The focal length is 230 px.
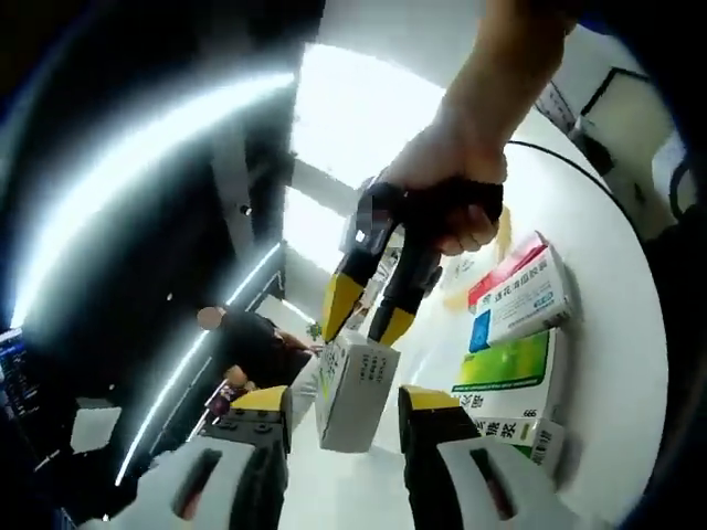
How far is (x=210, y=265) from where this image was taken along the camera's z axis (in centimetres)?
315.3

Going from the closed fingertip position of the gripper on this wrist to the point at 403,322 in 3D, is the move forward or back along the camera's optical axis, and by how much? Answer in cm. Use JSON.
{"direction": "forward", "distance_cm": 4.0}

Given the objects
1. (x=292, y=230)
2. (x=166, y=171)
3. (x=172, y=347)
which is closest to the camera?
(x=166, y=171)

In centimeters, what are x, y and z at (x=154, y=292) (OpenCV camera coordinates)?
(-253.4, 16.3, 221.9)

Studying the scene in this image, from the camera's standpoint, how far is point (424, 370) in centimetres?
35.1

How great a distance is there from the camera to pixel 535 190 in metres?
0.289

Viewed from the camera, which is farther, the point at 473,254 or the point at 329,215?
the point at 329,215

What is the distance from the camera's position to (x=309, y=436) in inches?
26.63

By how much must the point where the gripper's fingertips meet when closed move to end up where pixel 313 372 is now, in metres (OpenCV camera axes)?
(-0.232, 0.540, 1.258)

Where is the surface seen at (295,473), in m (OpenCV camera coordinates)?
(-0.166, 0.589, 0.512)

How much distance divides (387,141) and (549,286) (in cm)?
247.6

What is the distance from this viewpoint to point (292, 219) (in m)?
4.016

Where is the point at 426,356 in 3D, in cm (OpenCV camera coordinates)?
(13.4, 13.4, 37.7)

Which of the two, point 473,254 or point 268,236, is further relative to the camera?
point 268,236

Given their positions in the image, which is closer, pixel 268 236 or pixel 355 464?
pixel 355 464

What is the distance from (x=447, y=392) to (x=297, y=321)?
17.466ft

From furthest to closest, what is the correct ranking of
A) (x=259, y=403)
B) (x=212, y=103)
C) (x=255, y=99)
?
(x=255, y=99), (x=212, y=103), (x=259, y=403)

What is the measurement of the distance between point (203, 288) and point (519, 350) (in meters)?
4.019

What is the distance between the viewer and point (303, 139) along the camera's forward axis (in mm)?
2572

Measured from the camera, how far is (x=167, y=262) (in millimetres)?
2256

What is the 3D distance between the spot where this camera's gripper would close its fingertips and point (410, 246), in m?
0.099

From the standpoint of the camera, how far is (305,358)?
4.883 feet

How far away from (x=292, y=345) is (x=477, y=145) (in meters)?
1.606

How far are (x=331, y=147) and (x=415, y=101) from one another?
121.0 cm

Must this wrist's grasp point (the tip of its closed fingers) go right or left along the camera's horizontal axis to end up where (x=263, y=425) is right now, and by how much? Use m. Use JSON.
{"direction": "left", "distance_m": 0.028}

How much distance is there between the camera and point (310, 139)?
252.5 cm

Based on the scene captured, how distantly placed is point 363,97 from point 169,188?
86.37 inches
